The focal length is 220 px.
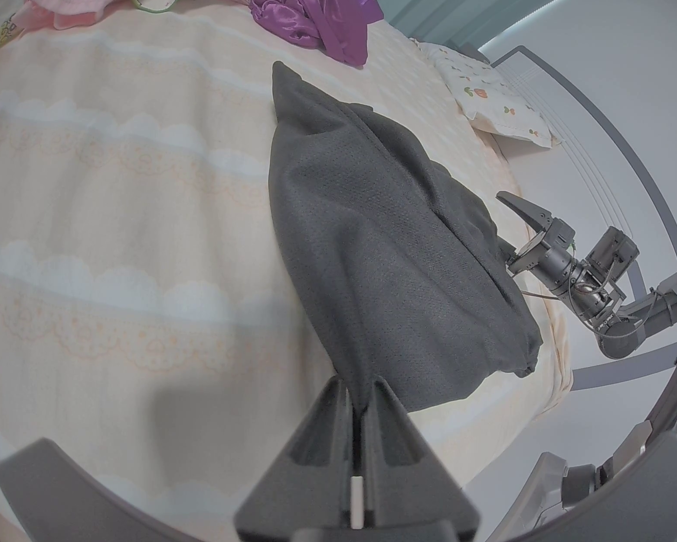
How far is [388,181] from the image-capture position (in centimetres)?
11.7

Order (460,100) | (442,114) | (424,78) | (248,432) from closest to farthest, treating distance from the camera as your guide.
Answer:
(248,432) → (442,114) → (424,78) → (460,100)

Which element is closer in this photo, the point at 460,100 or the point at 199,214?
the point at 199,214

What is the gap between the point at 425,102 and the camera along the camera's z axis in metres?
0.353

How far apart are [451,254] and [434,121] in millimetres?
337

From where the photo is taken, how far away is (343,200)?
4.39 inches

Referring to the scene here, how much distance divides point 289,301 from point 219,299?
0.102ft

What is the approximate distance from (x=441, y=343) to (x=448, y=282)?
43mm

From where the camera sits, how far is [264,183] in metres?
0.115

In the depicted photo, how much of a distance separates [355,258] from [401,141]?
9.0 cm

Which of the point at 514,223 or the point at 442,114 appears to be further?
the point at 514,223

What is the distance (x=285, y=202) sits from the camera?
9.8 cm

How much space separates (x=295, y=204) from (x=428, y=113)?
391 millimetres

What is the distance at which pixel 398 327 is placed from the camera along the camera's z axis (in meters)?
0.112

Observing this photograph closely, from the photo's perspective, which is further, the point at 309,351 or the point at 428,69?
the point at 428,69

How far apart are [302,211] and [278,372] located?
7.0 cm

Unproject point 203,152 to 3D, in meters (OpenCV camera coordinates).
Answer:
(-0.071, -0.061, 0.099)

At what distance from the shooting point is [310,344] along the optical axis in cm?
10.3

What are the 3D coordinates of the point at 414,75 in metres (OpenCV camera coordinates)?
(0.172, -0.461, 0.402)

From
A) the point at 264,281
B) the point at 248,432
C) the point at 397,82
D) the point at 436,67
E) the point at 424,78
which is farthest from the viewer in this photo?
the point at 436,67

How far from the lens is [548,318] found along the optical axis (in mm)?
423

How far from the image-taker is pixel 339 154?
0.342 feet

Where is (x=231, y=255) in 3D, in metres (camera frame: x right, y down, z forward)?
(-0.047, -0.006, 0.095)
